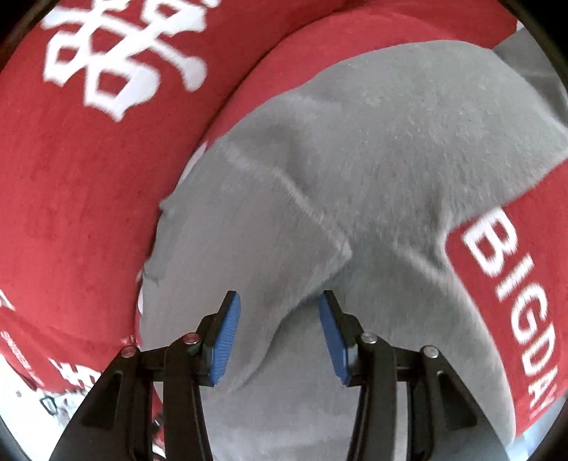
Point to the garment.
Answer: (373, 149)
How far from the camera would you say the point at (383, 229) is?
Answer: The point at (383, 229) sits 10.5 cm from the camera.
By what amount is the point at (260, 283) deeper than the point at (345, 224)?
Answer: The depth offset of the point at (260, 283) relative to the point at (345, 224) is 2.5 cm.
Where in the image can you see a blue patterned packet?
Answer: I can't tell, because I don't see any blue patterned packet.
